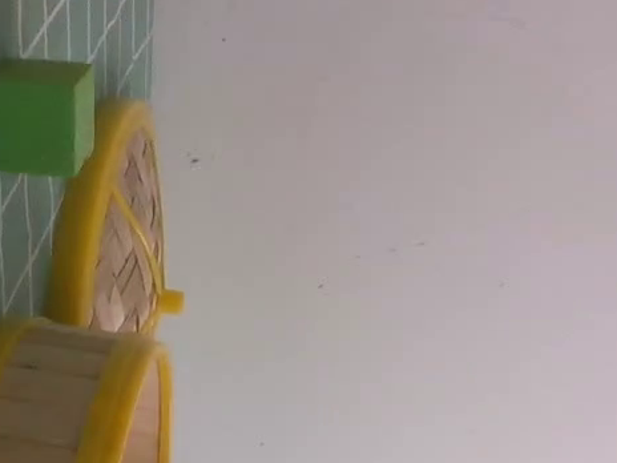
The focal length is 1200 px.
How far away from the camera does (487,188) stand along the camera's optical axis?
31.75 inches

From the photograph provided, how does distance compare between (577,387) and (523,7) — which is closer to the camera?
(523,7)

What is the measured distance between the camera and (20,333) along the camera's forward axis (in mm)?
446

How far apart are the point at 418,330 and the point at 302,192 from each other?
0.13m

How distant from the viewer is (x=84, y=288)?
22.14 inches

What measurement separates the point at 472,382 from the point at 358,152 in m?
0.18

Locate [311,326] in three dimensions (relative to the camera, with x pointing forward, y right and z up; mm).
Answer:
(852, 3, -67)

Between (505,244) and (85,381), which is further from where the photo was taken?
(505,244)

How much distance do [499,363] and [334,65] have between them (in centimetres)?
23.7

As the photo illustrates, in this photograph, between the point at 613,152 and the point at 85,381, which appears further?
the point at 613,152

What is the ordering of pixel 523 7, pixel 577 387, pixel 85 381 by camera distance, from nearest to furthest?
1. pixel 85 381
2. pixel 523 7
3. pixel 577 387

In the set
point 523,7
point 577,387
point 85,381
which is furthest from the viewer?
point 577,387

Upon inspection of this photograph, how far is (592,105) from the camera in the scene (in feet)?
2.56

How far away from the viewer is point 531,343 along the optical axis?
2.775ft

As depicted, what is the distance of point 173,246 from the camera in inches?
32.91

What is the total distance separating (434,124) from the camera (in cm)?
79.3

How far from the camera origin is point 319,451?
888mm

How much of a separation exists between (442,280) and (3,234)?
1.373ft

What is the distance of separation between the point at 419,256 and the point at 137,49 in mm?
238

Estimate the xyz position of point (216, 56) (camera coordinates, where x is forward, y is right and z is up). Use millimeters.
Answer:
(782, -60, 112)

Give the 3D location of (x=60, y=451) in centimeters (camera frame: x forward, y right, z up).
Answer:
(40.3, -8.5, -7.6)

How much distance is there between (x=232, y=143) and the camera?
80.5 centimetres

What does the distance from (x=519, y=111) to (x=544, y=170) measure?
43 millimetres
